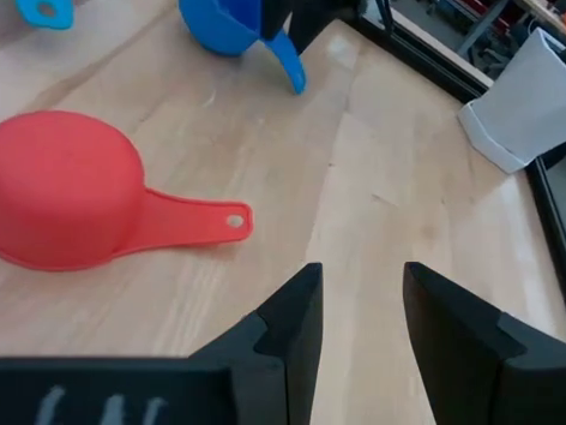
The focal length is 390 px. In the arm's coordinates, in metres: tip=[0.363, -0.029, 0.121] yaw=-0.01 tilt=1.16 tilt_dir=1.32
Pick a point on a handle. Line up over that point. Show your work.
Handle: pixel (47, 11)
Going straight down, the gripper lands at: (223, 398)
Offset right in the image ~ -0.164 m
Offset up in the image ~ 0.194 m
Image right, in the arm's axes = (cos(yaw), sin(yaw)) = (cos(-0.01), sin(-0.01)) = (1.000, -0.010)
Image up, in the arm's axes = (-sin(yaw), cos(yaw)) = (0.010, 1.000)
Move = offset right * image right + offset up * image up = -0.164 * (1.000, -0.010) + 0.194 * (0.010, 1.000) = (-0.162, 0.196) m
Goal = tip + move = (0.363, -0.029) + (-0.162, 0.196) = (0.201, 0.167) m
Length of the move = sqrt((-0.162)**2 + 0.196**2) = 0.254 m
Lined up before moving (within 0.02 m)? 0.254 >= 0.02, so no
